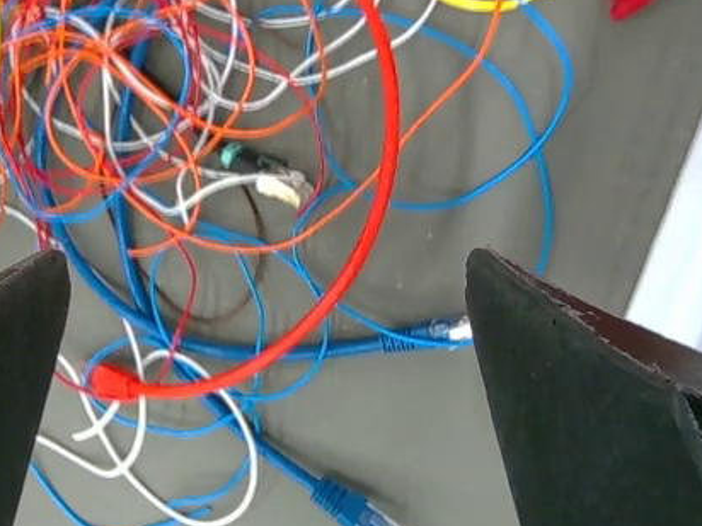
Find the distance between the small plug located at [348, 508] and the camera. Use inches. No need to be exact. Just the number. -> 11
